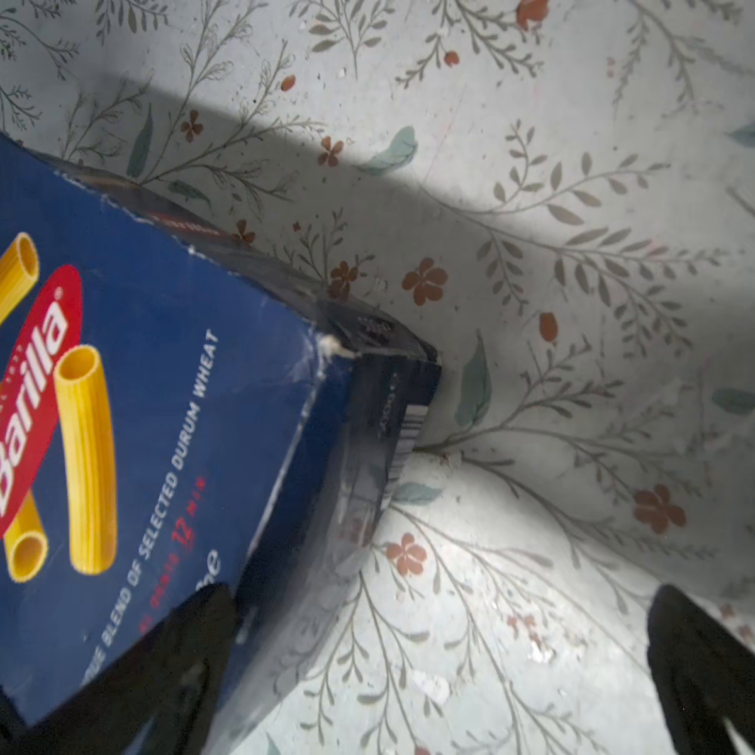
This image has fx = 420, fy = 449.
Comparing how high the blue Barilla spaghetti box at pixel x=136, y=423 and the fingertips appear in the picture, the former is higher.
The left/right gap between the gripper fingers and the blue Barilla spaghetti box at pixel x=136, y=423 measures 79 mm to the left.
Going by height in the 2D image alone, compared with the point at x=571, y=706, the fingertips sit higher.
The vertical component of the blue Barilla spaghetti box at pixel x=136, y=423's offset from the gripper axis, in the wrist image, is 25 mm up.
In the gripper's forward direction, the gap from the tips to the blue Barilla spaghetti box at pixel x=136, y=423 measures 33 mm.
